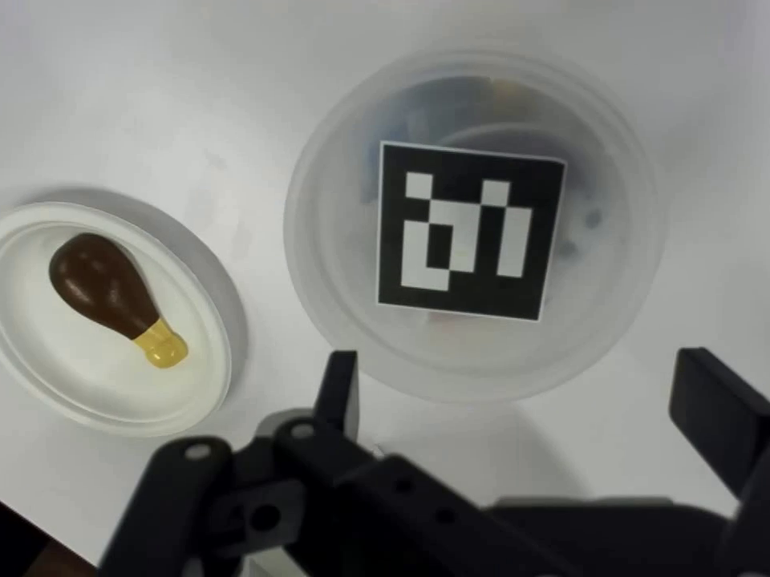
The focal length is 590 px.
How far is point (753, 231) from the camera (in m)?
0.253
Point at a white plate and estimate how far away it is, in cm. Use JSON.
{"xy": [77, 363], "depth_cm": 35.7}
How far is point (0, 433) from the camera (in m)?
0.406
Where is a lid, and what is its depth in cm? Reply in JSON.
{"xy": [469, 102], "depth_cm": 17.3}
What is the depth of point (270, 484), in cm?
11.2
